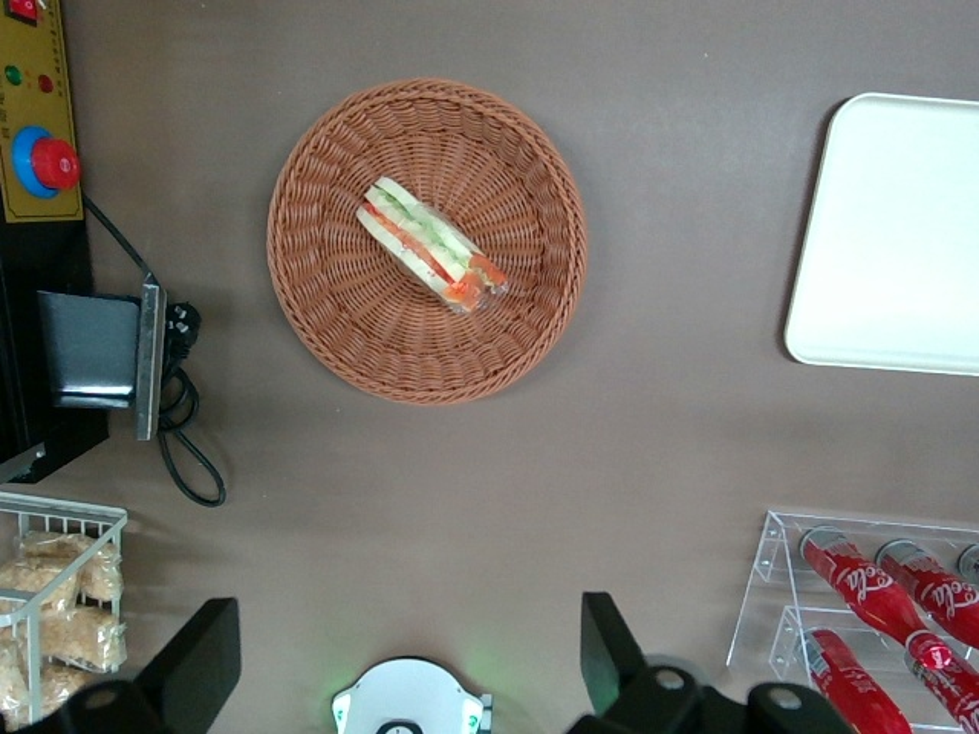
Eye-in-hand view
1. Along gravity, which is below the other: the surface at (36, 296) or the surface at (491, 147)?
surface at (491, 147)
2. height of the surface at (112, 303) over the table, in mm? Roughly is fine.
64
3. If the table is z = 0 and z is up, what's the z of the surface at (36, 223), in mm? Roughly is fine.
70
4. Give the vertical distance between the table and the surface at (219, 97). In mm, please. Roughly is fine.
0
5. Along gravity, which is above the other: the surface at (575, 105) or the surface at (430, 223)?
surface at (430, 223)
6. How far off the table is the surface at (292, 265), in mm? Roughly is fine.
43
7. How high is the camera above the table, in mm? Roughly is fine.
611
